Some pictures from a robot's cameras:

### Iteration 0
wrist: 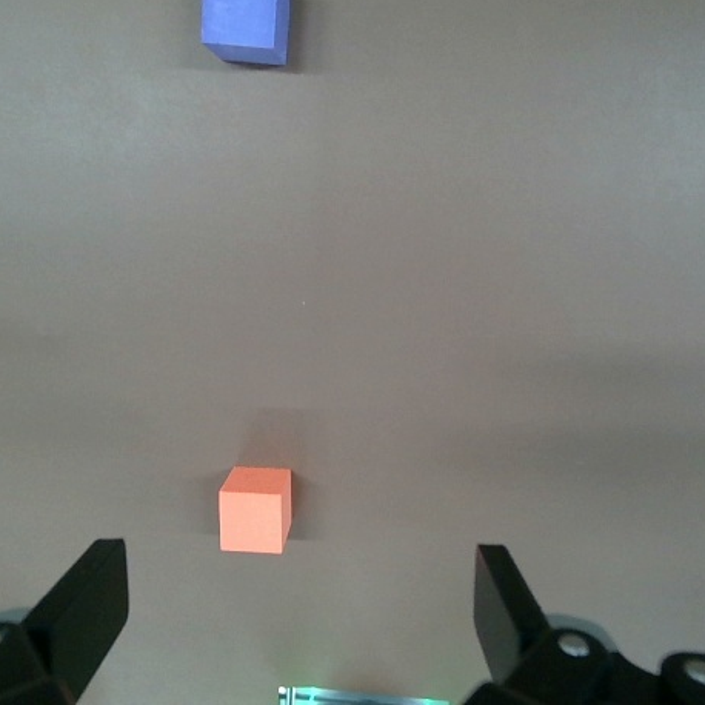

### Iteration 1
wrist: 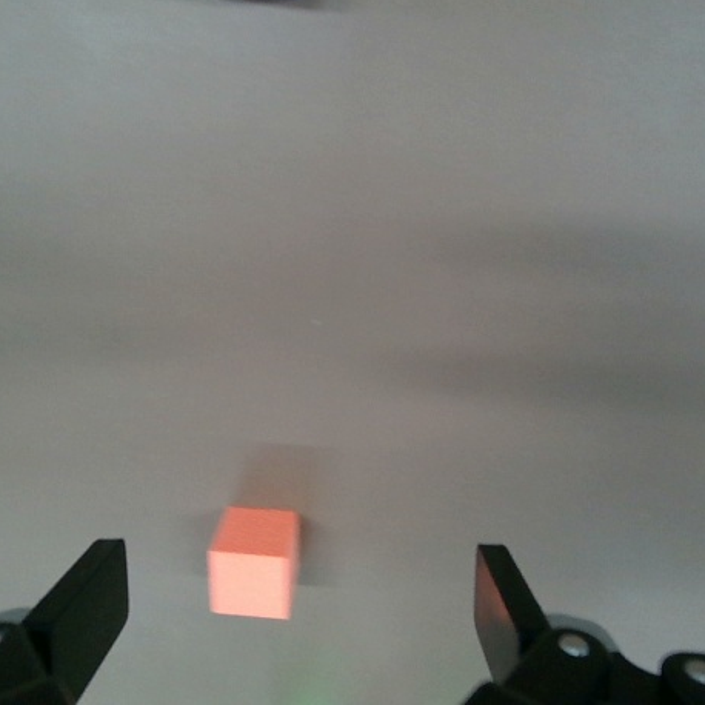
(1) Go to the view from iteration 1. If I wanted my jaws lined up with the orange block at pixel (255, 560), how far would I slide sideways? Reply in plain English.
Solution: Something like 58mm left.
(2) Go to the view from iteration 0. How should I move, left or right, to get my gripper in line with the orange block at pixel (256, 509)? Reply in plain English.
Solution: It's left for the orange block at pixel (256, 509).
